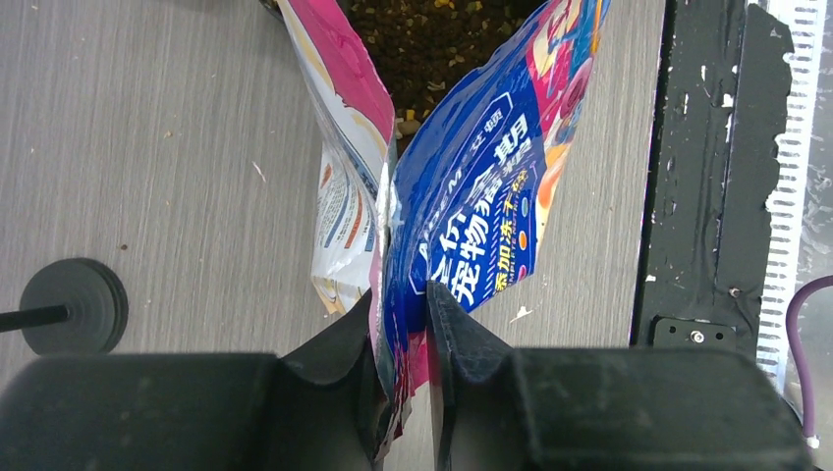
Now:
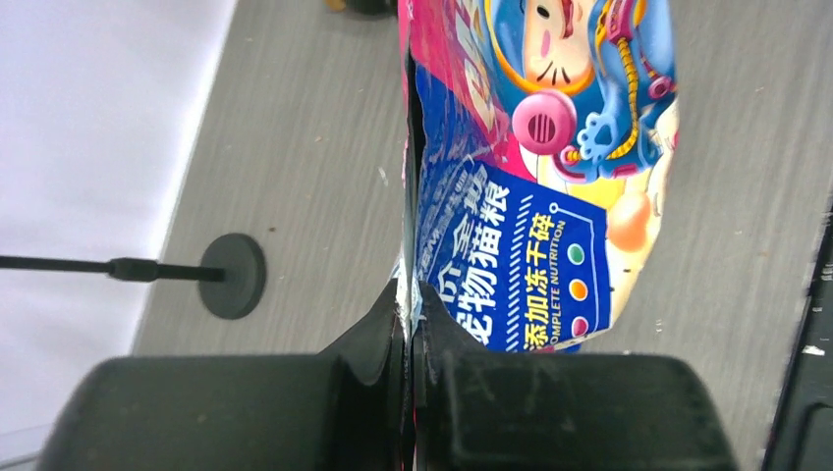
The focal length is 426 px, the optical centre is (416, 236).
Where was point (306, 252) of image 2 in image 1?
[177, 267]
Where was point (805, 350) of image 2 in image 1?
[646, 279]
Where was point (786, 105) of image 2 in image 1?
[613, 85]
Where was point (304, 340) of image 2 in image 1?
hidden
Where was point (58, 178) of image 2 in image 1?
out of view
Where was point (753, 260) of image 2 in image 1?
[605, 214]
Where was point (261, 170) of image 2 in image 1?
[92, 176]
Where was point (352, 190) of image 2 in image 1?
[223, 190]
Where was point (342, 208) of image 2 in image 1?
[214, 211]
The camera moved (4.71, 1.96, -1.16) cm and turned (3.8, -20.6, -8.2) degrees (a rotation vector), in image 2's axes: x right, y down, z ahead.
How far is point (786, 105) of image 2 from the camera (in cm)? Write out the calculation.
In image 1: (613, 85)
Lens distortion: small
Corrected for the turn = (613, 85) rotated by (-3.8, 20.6, 8.2) degrees = (866, 127)
Disparity in x = 866 - 786 = 80 px
Pixels from centre = 866 - 416 = 450 px
Depth = (focal length * move right - pixels from centre * move ahead) / disparity = (426 * 4.71 - 450 * (-1.16)) / 80 = (2006.46 - (-522)) / 80 = 2528.46 / 80 = 31.6 cm
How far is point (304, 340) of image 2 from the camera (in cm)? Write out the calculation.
In image 1: hidden, so can't triangulate
Depth by eye ≈ 48.6 cm
